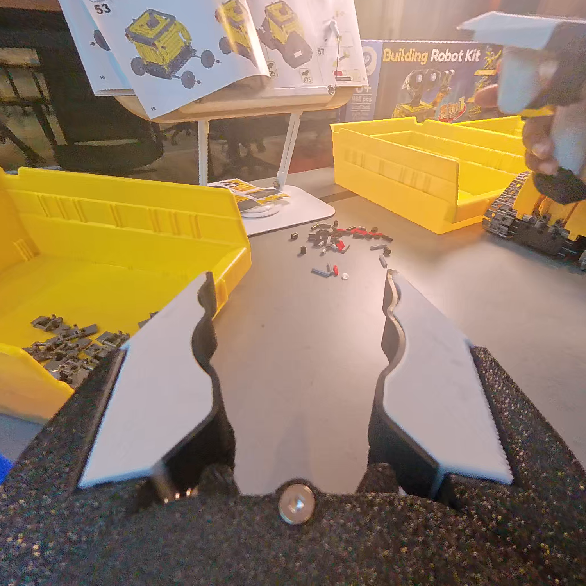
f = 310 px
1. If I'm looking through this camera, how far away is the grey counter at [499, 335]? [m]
0.280 m
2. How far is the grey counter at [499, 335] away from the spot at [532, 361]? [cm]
3.4 cm
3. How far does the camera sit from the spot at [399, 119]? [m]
0.635 m
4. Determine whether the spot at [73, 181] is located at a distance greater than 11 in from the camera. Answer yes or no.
yes
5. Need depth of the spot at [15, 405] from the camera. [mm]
198 mm
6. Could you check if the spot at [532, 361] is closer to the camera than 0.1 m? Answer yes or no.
no
